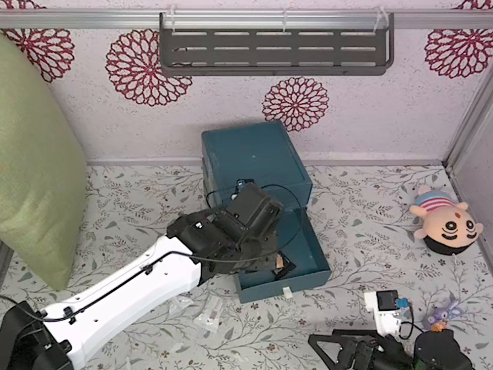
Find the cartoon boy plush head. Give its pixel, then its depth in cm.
(449, 228), 99.7 cm
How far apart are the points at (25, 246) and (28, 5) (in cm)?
50.5
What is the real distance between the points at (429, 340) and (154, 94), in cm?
82.2
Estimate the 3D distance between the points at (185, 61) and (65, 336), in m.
0.770
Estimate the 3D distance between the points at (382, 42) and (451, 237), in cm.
44.9
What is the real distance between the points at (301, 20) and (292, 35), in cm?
3.4
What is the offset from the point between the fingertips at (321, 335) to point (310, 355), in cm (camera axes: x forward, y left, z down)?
13.4, -0.9, 7.8
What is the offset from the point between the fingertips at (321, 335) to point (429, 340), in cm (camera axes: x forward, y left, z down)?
-15.7, -11.2, -3.7
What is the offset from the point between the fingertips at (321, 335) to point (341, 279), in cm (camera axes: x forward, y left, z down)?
24.3, -10.1, -5.6
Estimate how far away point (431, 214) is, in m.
1.056
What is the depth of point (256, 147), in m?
0.962
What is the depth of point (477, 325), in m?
0.944
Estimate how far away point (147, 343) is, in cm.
91.9
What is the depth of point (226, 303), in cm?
96.4
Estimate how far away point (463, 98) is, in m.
1.145
